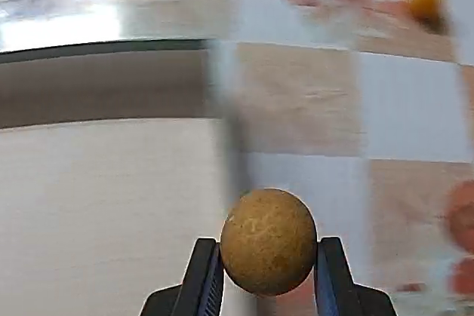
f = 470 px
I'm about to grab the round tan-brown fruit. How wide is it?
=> Measured across, the round tan-brown fruit comes to 24 mm.
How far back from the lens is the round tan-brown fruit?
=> The distance between the lens and the round tan-brown fruit is 111 mm.
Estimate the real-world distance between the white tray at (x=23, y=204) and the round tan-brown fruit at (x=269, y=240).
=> The round tan-brown fruit lies at a distance from the white tray of about 142 mm.
